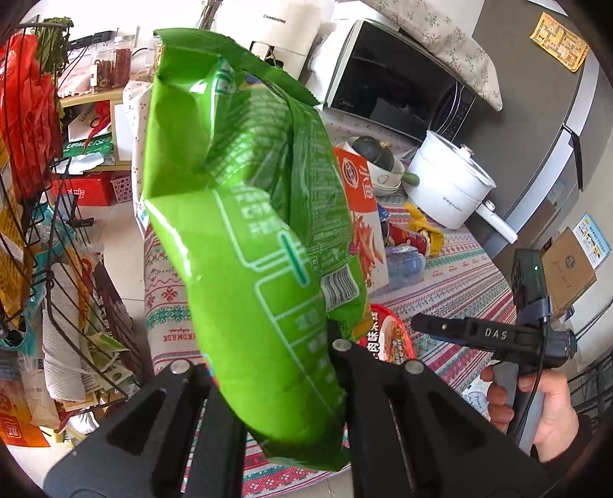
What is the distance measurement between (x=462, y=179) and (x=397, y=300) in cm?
33.4

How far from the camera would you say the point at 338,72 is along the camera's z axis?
0.421 metres

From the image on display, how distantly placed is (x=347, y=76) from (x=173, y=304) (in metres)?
0.538

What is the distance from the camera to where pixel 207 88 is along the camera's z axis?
0.065 meters

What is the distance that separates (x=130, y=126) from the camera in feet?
1.378

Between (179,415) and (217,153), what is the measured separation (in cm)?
8.1

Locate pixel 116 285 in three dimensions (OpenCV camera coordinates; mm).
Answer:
(-474, 118, 478)

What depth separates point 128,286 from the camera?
0.489 meters

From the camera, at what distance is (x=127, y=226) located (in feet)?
1.996

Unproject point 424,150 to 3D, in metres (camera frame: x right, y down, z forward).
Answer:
(0.318, -0.223, 0.491)

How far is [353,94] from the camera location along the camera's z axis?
18.21 inches

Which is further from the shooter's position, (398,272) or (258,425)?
(398,272)

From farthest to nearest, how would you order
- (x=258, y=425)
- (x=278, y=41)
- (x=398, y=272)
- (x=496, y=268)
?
(x=496, y=268) > (x=278, y=41) > (x=398, y=272) > (x=258, y=425)

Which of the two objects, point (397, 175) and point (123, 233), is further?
point (123, 233)

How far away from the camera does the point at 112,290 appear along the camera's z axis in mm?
344

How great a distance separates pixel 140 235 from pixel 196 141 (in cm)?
69.9

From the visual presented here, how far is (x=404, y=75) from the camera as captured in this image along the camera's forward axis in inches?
16.88

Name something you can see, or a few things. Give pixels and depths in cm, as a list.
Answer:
- microwave (395,81): 44.0 cm
- green snack bag (245,215): 6.0 cm
- white electric pot (452,192): 44.9 cm
